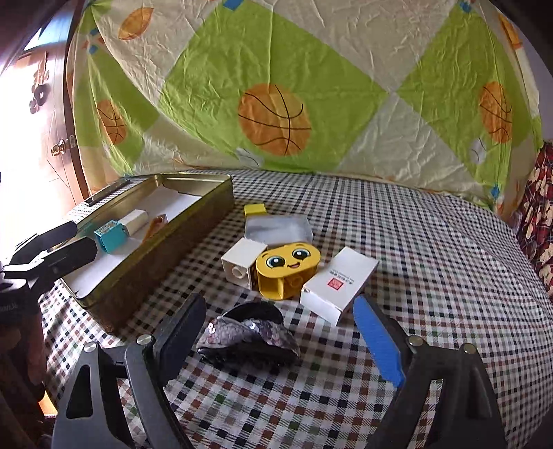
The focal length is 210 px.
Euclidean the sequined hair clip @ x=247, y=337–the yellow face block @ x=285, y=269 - 7.0 centimetres
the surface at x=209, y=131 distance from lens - 43.1 centimetres
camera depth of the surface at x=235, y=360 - 14.1 centimetres
